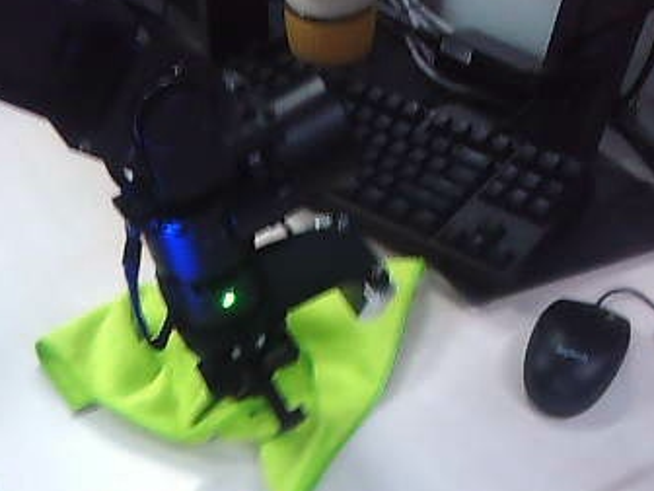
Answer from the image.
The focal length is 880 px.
Which one is less deep in the scene, the black keyboard at <454, 170> or the black mouse at <575, 355>? Answer in a sentence.
=> From the camera's viewpoint, the closer of the black keyboard at <454, 170> and the black mouse at <575, 355> is the black mouse.
For a two-finger grasp, how wide is the black mouse at <575, 355>? Answer in a sentence.
=> The real width of the black mouse at <575, 355> is roughly 6.1 cm.
Tell me the distance from the viewpoint to the lidded cup at <327, 4>. Answer in a sentence.
=> The range from the camera to the lidded cup at <327, 4> is 79.4 cm.
What's the length of the vector from the black keyboard at <454, 170> to the lidded cup at <327, 4>? Answer in a sentence.
=> Measured in 3D, the distance from the black keyboard at <454, 170> to the lidded cup at <327, 4> is 20.9 cm.
